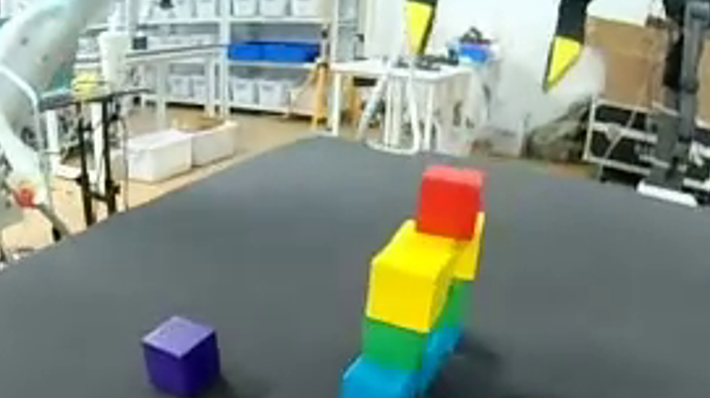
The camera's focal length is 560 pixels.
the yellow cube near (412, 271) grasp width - 34mm
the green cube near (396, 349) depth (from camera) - 267mm
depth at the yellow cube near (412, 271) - 243mm
